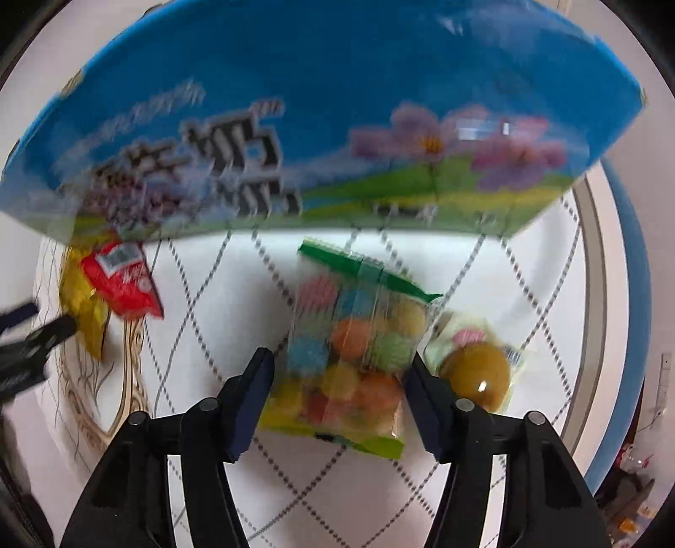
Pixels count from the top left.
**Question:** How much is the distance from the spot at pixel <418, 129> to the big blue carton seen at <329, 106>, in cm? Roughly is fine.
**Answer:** About 3 centimeters, straight-line.

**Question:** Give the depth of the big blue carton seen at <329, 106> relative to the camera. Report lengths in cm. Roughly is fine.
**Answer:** That's 6 centimeters.

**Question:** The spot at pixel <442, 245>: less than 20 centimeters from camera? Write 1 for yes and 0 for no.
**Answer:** 1

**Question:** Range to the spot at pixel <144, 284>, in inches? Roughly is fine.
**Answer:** The camera is 6 inches from the spot at pixel <144, 284>.

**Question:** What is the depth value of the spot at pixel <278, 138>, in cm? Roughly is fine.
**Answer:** 7 centimeters, roughly.

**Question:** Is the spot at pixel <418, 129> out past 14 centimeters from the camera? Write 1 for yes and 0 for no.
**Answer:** 0

